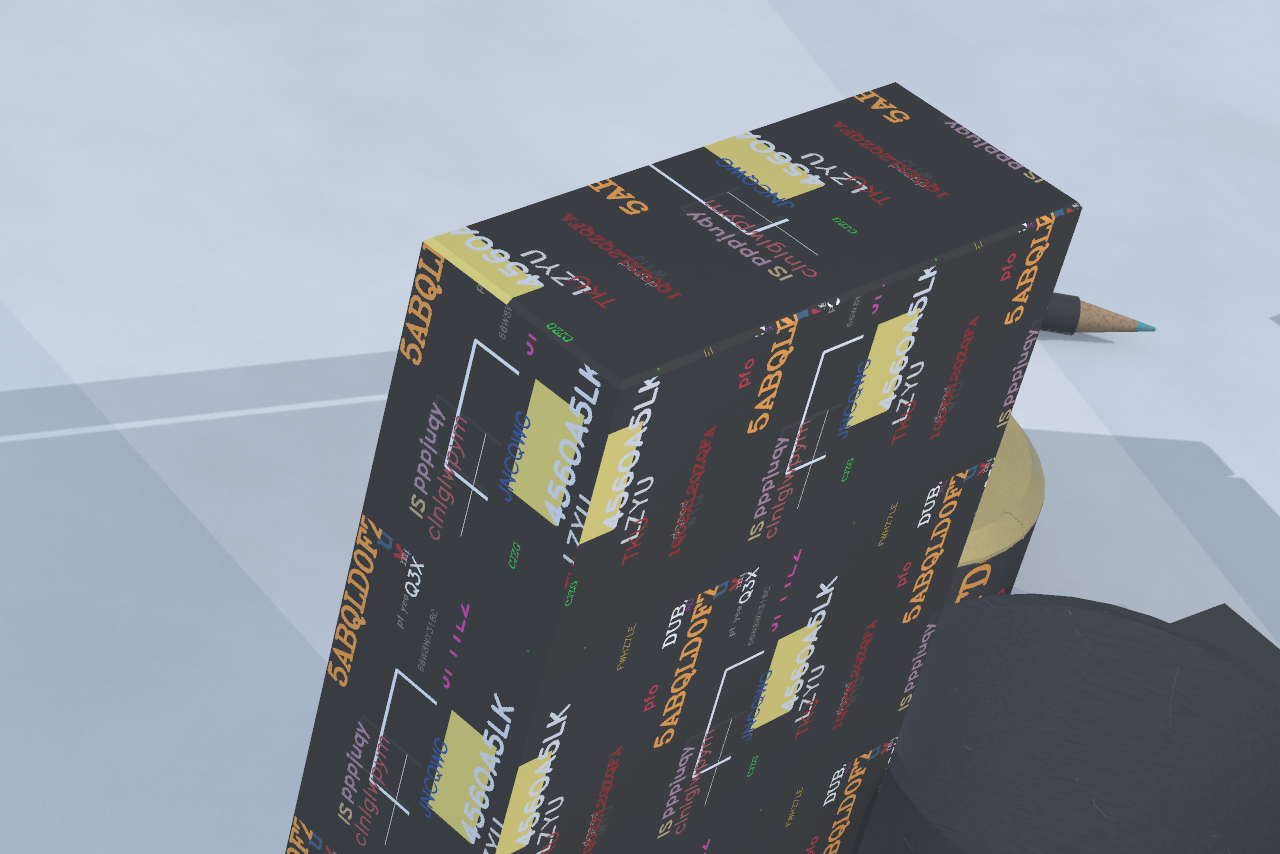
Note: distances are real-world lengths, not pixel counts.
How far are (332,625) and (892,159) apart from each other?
0.233 m

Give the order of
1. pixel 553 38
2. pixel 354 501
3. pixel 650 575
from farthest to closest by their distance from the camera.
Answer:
pixel 553 38 → pixel 354 501 → pixel 650 575

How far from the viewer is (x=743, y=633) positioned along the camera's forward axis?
49.0 centimetres

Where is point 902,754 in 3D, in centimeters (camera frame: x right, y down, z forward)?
(4.5, 5.6, 59.4)

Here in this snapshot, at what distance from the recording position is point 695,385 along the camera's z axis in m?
0.442

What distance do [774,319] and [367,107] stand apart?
420mm

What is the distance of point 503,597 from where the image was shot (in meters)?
0.456

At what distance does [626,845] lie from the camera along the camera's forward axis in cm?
50.0

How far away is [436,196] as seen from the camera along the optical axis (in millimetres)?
829

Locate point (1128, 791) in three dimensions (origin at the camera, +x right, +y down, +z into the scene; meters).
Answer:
(0.086, 0.064, 0.612)

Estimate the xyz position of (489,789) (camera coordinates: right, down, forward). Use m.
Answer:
(-0.020, 0.049, 0.469)

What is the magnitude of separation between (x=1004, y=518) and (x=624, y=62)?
23.8 centimetres

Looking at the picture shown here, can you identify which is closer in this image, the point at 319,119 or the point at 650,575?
the point at 650,575

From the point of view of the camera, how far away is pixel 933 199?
0.484 meters

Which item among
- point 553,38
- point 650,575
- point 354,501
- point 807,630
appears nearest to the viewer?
point 650,575

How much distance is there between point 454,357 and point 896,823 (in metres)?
0.142

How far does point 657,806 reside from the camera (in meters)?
0.500

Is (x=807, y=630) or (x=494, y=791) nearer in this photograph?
(x=494, y=791)

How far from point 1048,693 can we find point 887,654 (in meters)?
0.085

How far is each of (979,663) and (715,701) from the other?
114 millimetres

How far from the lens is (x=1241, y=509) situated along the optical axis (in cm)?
79.6

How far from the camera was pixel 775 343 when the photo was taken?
45.1cm

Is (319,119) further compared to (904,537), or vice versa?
(319,119)
